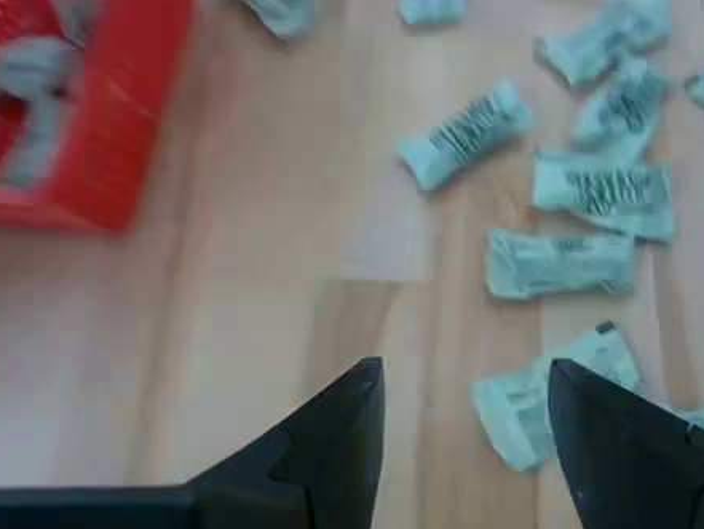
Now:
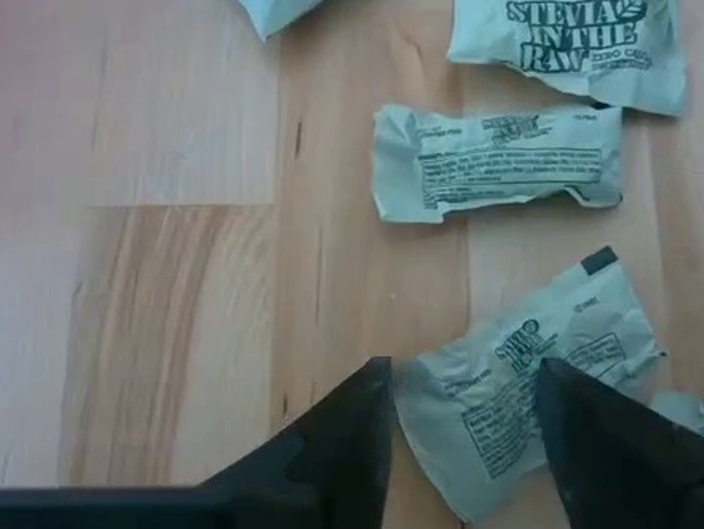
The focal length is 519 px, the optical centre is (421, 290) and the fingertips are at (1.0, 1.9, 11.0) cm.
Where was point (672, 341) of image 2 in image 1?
[664, 374]
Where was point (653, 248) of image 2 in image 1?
[653, 319]
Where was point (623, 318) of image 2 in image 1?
[620, 361]
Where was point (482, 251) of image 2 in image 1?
[549, 317]
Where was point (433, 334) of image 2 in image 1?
[517, 364]
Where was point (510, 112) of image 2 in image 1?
[567, 236]
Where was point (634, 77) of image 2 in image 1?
[642, 219]
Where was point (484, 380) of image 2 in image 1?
[542, 393]
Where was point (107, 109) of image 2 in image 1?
[332, 223]
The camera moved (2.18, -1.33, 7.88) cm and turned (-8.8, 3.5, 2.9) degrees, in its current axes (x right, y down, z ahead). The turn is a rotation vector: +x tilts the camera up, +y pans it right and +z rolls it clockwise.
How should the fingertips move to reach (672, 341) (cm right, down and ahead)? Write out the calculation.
In image 1: (664, 374)
Lens distortion: small
With the camera's turn undone = (664, 374) rotated by (8.8, -3.5, -2.9) degrees = (626, 281)
Shift in y = 281 - 341 = -60 px
Pixels from centre = 281 - 290 = -9 px
Depth = (focal length · move down - pixels from centre · move ahead) / shift = (519 · (-1.33) - (-9) · 7.88) / (-60) = (-690.27 - (-70.92)) / (-60) = -619.35 / (-60) = 10.3 cm
Right of the camera = (x - centre x) · depth / focal length = (672 - 421) · 10.3 / 519 = 5.0 cm
Down from the camera = (y - centre y) · depth / focal length = (341 - 290) · 10.3 / 519 = 1.0 cm
From the fingertips = (right, down, depth) - fingertips = (5.0, 1.0, 10.3) - (1.0, 1.9, 11.0) = (4.0, -0.9, -0.7) cm
If I closed now, would that point be between the fingertips? maybe
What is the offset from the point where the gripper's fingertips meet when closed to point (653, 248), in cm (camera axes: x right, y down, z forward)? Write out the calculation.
In image 1: (653, 319)
Lens distortion: small
With the camera's turn undone = (653, 319) rotated by (8.8, -3.5, -2.9) degrees = (616, 229)
Shift in x = 616 - 653 = -37 px
Pixels from centre = 616 - 421 = 195 px
Depth = (focal length · move right - pixels from centre · move ahead) / shift = (519 · 2.18 - 195 · 7.88) / (-37) = (1131.42 - 1536.6) / (-37) = -405.18 / (-37) = 11.0 cm
Right of the camera = (x - centre x) · depth / focal length = (653 - 421) · 11.0 / 519 = 4.9 cm
Down from the camera = (y - centre y) · depth / focal length = (248 - 290) · 11.0 / 519 = -0.9 cm
From the fingertips = (right, down, depth) - fingertips = (4.9, -0.9, 11.0) - (1.0, 1.9, 11.0) = (3.9, -2.8, 0.0) cm
If I closed now, would that point be between the fingertips? no
